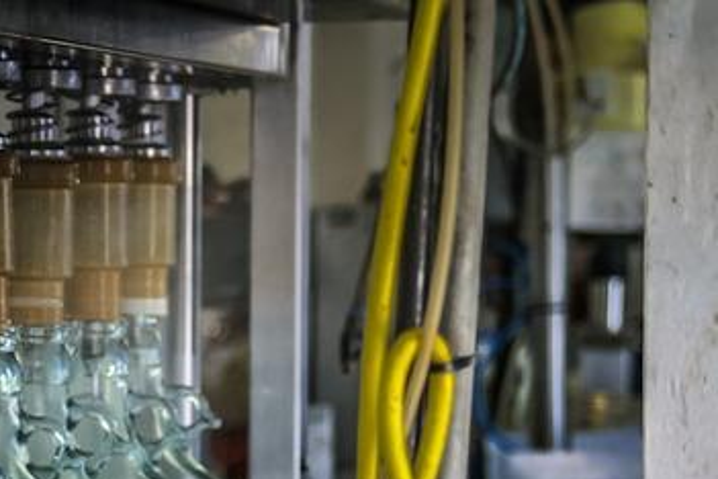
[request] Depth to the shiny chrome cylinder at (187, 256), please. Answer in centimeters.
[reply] Approximately 231.0 cm.
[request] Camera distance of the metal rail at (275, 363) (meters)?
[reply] Approximately 2.260 m.
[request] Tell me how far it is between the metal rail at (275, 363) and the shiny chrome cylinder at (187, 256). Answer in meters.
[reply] Approximately 0.108 m.
